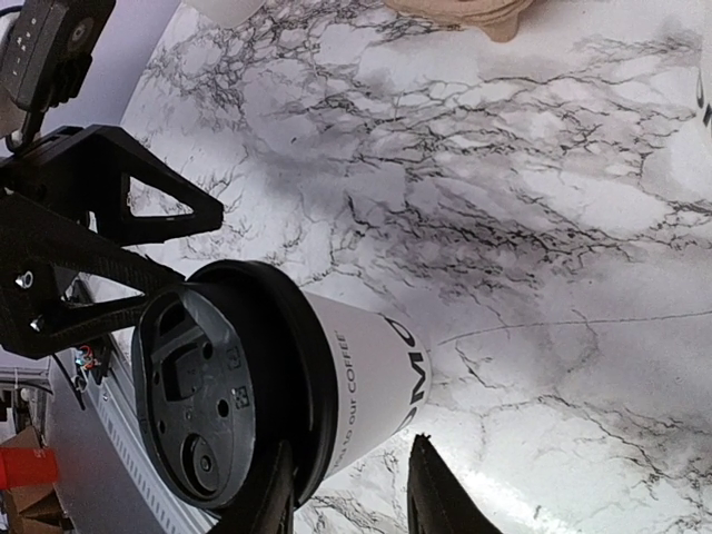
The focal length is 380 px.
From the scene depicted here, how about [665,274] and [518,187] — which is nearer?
[665,274]

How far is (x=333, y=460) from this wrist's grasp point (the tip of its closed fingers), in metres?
0.006

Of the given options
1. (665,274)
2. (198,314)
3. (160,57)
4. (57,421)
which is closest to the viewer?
(198,314)

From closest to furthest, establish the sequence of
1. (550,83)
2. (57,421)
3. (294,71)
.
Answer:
(550,83)
(294,71)
(57,421)

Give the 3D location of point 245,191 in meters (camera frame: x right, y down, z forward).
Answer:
(-0.081, -0.057, 0.295)

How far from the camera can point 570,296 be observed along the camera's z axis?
0.509ft

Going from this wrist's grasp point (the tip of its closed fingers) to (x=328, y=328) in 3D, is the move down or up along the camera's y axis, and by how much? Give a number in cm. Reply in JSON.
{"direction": "up", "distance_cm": 3.3}

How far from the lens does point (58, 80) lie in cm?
10.4

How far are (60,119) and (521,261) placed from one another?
0.695m

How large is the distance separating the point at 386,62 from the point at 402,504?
274mm

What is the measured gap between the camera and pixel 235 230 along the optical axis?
11.57 inches

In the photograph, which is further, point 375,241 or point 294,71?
point 294,71

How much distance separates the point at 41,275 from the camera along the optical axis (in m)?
0.110

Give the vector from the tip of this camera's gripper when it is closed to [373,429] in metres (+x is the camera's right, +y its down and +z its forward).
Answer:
(0.007, 0.002, 0.022)

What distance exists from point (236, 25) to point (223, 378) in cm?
41.5

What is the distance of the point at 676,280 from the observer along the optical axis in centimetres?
12.6

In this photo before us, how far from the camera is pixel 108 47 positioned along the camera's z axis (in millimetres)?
496

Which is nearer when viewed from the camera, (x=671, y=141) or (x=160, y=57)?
(x=671, y=141)

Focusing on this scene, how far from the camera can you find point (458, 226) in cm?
19.2

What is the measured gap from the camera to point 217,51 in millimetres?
379

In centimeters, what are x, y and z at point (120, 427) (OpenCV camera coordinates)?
(-27.2, 19.7, 37.7)

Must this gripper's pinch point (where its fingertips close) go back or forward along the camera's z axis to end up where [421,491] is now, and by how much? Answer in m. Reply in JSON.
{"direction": "back", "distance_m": 0.017}

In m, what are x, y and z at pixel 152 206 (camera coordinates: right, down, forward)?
(-0.218, -0.064, 0.392)

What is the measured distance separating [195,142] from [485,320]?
32.5cm

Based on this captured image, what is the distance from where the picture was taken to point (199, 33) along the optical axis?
0.422m

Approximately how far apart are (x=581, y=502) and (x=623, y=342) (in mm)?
78

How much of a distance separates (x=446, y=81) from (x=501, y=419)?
190mm
